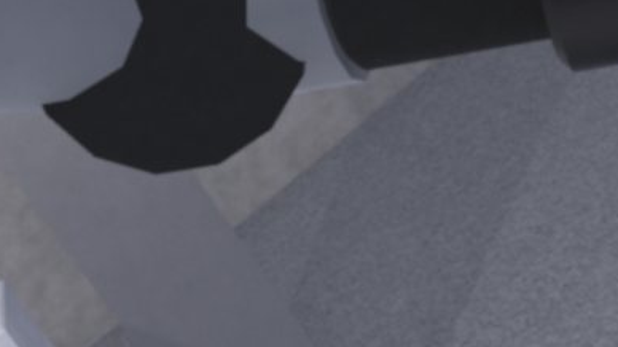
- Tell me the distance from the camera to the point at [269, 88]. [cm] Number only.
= 47
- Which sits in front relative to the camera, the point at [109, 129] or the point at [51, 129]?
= point at [109, 129]
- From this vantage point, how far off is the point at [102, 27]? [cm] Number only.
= 45
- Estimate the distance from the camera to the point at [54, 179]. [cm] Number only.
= 230
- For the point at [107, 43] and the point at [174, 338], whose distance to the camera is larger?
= point at [174, 338]
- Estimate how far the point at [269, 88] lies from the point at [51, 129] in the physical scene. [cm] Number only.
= 186
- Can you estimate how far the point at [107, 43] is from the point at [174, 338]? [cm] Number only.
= 197
